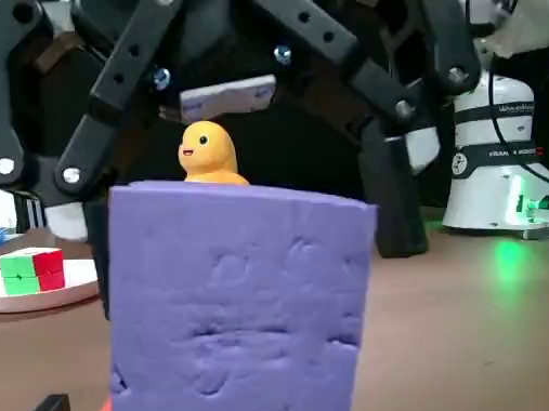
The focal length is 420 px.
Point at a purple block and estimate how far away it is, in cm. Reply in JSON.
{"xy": [237, 281], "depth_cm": 9.5}
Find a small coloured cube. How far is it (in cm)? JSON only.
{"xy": [30, 270], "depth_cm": 46.2}
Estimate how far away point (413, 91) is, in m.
0.153
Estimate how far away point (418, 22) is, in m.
0.154
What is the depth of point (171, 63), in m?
0.148
